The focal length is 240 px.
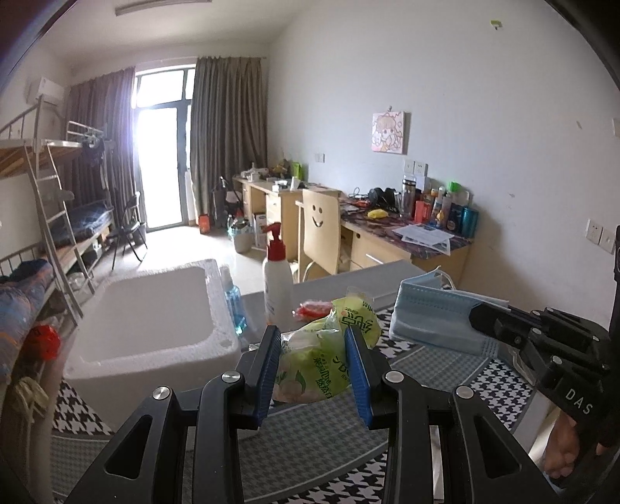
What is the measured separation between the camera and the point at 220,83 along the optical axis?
2.475 meters

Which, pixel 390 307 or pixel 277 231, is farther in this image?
pixel 390 307

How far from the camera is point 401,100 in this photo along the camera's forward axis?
1144mm

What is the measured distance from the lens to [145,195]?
9.095 feet

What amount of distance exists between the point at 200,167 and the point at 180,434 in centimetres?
358.9

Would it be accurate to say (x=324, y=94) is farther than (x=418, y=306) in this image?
Yes

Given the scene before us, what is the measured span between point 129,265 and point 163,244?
0.614 m

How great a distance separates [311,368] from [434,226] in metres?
1.189

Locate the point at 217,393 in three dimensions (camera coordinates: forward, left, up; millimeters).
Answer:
(67, 31, -40)

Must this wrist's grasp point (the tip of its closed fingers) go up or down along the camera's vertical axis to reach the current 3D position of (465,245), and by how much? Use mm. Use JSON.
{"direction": "up", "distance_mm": 143}

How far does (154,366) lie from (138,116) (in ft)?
12.711

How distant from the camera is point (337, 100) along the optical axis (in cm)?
166.0

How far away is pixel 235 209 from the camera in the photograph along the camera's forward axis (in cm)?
285.6

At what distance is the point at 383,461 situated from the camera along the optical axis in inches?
7.80

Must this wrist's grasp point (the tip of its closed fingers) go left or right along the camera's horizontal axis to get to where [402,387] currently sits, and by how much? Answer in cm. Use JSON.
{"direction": "right", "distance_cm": 3.0}

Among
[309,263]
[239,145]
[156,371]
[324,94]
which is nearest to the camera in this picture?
[156,371]

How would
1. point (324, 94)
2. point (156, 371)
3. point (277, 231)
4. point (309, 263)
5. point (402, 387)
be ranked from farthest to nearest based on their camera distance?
1. point (324, 94)
2. point (309, 263)
3. point (277, 231)
4. point (156, 371)
5. point (402, 387)

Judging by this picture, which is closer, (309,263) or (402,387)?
(402,387)

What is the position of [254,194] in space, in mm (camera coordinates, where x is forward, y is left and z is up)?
(2405, 603, 806)

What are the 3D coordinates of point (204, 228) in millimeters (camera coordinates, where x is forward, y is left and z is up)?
(2954, 1433, 560)

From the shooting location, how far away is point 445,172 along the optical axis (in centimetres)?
107.0

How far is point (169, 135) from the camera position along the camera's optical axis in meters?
2.618

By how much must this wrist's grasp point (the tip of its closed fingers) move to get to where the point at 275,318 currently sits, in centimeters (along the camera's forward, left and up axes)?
(22.2, 5.4, -3.9)

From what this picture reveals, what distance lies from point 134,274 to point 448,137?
1404mm

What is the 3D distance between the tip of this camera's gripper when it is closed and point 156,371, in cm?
11.6

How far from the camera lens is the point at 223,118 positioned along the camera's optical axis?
278.6cm

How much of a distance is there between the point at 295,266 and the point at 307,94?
5.977ft
